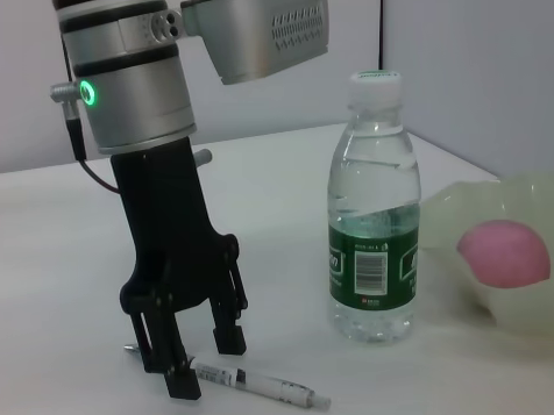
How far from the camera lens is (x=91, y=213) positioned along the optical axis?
72.7cm

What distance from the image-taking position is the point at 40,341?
0.506 meters

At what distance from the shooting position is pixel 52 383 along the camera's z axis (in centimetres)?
45.8

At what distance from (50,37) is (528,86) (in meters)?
0.538

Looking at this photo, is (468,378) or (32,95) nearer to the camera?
(468,378)

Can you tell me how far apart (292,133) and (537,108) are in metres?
0.356

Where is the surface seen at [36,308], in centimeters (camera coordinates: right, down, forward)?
(-18.7, 7.9, 54.9)

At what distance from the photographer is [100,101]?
366 millimetres

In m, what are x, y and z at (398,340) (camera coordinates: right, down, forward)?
(0.084, 0.092, 0.485)

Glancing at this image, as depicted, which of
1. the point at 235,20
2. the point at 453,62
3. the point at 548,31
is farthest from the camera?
the point at 453,62

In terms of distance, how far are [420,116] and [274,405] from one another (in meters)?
0.567

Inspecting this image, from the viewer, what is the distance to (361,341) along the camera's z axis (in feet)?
1.585

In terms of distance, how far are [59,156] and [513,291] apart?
0.630 m

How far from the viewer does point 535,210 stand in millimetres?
593

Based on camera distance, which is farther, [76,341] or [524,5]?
[524,5]

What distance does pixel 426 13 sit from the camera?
84.5 centimetres

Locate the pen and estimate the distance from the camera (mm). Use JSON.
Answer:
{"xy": [264, 385], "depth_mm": 443}

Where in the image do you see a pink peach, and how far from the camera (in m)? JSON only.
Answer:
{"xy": [505, 252], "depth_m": 0.487}

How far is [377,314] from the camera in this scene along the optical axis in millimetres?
467
